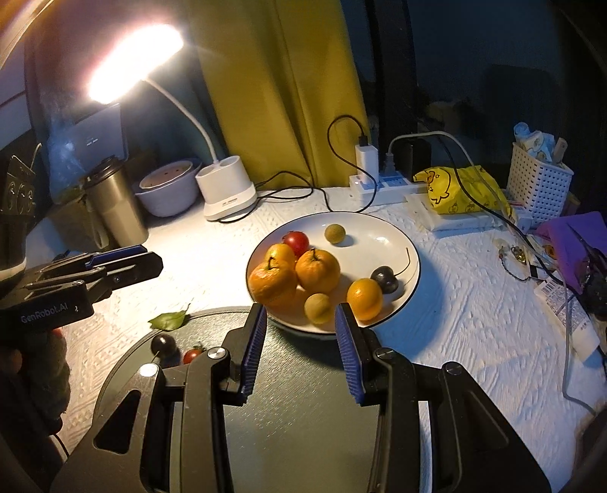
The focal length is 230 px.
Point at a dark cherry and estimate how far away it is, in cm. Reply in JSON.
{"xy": [386, 279], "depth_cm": 20.3}
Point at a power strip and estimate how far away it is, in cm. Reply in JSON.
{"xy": [380, 186], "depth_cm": 34.2}
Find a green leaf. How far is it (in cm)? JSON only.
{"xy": [169, 321], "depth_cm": 22.5}
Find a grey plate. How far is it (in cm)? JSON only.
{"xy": [304, 418], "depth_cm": 14.1}
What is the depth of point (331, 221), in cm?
29.5
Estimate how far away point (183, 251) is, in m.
0.328
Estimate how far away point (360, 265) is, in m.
0.250
